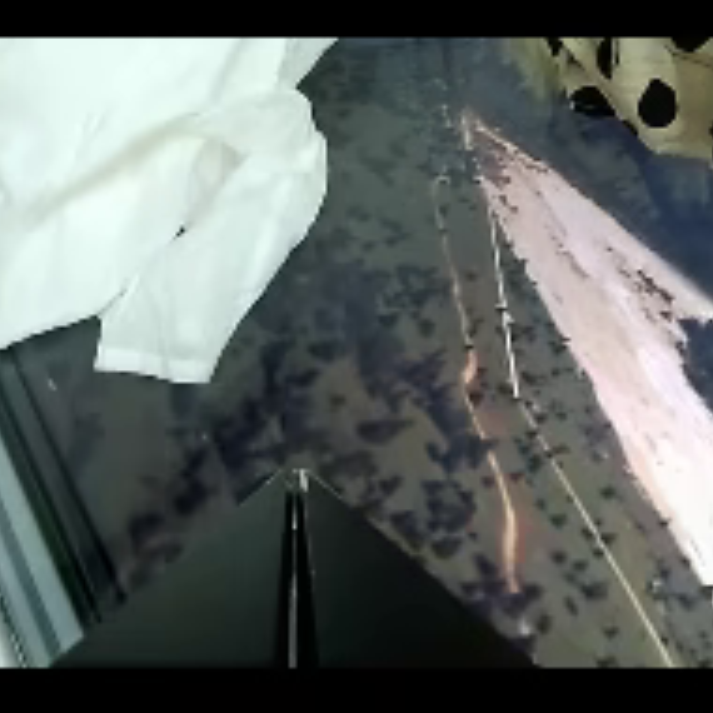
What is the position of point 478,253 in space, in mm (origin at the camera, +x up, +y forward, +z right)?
(62, 528, 73)

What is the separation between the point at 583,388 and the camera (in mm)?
483

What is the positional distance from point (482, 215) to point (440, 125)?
0.08 m

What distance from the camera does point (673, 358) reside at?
0.49 metres

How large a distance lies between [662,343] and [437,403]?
5.18 inches

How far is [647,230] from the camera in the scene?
1.736ft

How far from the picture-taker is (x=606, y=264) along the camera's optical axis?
1.714 ft

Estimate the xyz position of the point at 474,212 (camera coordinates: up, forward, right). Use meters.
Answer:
(0.089, 0.546, 0.073)

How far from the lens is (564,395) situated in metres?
0.48

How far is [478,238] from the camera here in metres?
0.54

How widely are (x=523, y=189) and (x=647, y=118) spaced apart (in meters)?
0.08

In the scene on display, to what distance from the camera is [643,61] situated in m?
0.53

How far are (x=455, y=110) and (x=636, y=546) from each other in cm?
31.3

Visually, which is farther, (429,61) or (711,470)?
(429,61)

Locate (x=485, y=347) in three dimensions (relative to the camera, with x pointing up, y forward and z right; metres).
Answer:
(0.005, 0.489, 0.072)

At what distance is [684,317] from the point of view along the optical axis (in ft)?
1.64

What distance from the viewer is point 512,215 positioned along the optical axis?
0.55 metres

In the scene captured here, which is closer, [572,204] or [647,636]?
[647,636]

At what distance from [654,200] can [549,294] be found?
0.09 m
